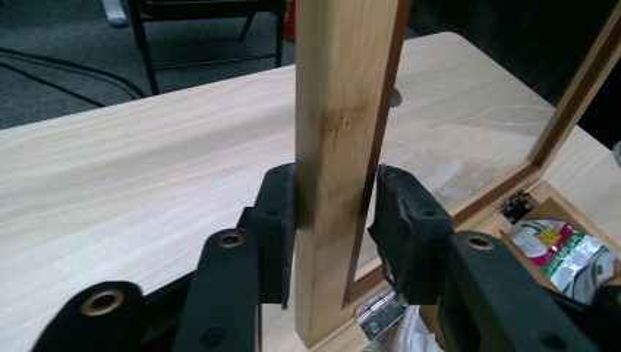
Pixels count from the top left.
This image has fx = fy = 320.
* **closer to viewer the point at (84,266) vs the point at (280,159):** the point at (84,266)
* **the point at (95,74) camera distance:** 114.6 centimetres
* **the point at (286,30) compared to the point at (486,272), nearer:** the point at (486,272)
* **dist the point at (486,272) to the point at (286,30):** 158.4 centimetres
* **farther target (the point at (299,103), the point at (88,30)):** the point at (88,30)
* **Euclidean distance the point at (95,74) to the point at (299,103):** 137.5 centimetres
